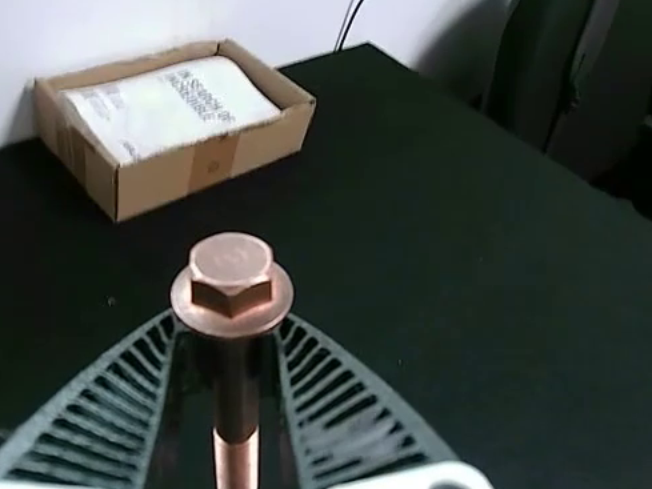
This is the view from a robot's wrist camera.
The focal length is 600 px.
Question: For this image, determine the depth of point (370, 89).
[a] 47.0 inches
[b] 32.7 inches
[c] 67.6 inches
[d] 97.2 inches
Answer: b

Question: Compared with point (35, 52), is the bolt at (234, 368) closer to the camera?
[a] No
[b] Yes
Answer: b

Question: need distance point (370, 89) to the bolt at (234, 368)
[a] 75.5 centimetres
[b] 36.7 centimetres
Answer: a

